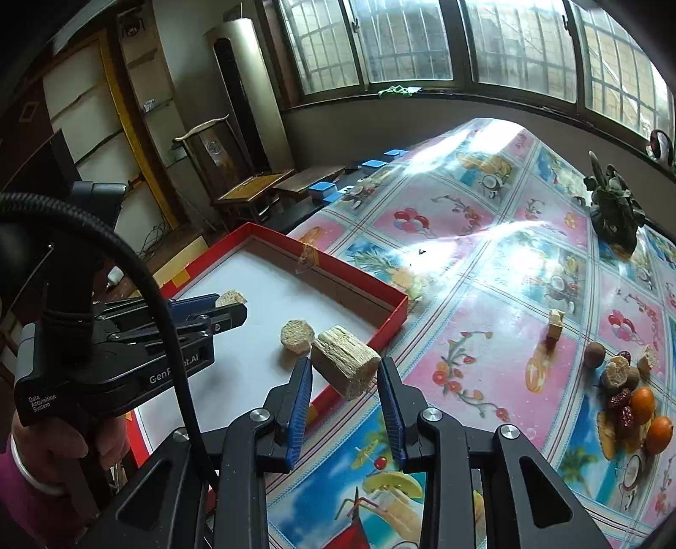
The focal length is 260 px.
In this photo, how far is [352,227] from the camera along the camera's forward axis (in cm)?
32.8

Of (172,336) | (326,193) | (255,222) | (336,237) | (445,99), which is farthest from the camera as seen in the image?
(255,222)

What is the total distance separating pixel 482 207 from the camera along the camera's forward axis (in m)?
0.31

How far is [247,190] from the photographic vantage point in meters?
1.39

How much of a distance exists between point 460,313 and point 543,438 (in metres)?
0.14

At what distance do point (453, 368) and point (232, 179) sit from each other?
1.76 m

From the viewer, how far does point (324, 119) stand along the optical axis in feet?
4.79

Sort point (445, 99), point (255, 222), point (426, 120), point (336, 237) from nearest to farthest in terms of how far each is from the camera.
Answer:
point (336, 237) → point (445, 99) → point (426, 120) → point (255, 222)

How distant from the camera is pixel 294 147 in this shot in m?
1.79

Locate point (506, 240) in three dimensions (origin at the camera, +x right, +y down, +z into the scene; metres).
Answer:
(0.209, -0.075, 0.273)

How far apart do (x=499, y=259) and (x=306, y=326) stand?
0.22m

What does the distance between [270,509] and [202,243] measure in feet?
5.65

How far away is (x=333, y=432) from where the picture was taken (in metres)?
0.17

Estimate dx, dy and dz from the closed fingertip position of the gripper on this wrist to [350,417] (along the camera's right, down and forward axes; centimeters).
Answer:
(0.6, 5.0, 5.0)

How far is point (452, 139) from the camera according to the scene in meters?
0.38

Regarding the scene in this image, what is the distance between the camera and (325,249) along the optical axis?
0.32 metres

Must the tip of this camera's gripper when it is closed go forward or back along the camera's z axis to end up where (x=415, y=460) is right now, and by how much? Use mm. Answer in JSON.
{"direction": "back", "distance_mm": 65}

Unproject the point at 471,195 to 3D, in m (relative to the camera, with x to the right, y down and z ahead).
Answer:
(0.187, -0.149, 0.316)

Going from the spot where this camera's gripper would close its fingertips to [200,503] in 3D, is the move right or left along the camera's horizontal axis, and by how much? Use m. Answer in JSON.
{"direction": "left", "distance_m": 0.042}

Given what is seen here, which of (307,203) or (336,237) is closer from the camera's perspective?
(336,237)

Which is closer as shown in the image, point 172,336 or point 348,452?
point 172,336

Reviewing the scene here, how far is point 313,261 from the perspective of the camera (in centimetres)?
26.1

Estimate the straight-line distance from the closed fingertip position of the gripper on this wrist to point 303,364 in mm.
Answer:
26

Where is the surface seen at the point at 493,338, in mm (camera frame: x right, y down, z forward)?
(131, 33, 195)

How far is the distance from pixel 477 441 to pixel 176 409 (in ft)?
0.78

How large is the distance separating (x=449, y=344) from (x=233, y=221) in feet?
5.15

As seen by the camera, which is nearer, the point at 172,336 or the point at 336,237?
the point at 172,336
